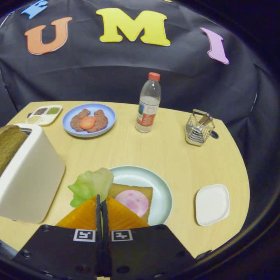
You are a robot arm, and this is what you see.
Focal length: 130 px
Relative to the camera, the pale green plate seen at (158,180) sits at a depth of 288 mm.
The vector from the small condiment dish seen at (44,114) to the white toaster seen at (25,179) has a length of 434 mm.
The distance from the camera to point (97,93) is 635 mm.
